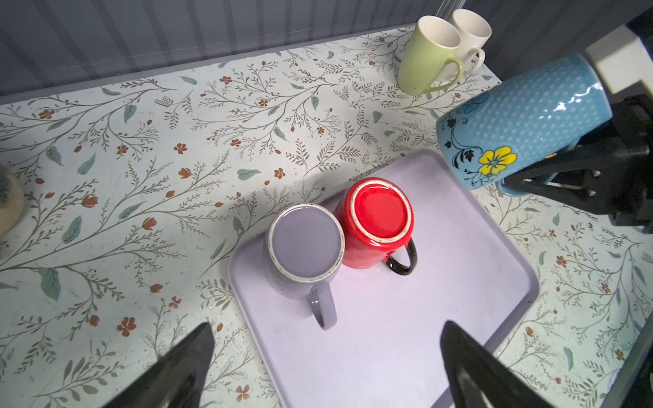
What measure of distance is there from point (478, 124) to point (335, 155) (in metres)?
0.21

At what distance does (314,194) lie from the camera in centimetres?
34.1

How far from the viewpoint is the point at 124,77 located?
1.213 ft

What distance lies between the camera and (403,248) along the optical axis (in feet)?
1.08

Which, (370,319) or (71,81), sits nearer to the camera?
(370,319)

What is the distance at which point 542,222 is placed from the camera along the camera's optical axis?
0.40m

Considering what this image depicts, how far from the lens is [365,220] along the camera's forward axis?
0.791 feet

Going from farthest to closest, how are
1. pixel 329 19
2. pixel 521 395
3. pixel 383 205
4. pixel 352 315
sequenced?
pixel 329 19 → pixel 352 315 → pixel 383 205 → pixel 521 395

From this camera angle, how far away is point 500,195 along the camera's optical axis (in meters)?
0.41

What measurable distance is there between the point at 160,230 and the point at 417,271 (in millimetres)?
337

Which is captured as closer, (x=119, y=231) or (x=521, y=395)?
(x=521, y=395)

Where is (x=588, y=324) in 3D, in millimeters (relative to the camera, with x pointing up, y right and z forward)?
(-167, 391, 340)

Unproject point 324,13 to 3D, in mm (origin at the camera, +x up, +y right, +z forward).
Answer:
(375, -5, 482)

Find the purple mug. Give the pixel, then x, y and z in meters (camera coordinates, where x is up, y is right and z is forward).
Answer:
[305,243], at (-0.035, -0.020, 0.219)

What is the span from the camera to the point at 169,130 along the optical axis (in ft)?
1.10

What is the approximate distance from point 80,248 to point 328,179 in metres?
0.31

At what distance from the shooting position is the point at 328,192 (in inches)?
13.67

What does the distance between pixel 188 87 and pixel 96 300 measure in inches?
11.91
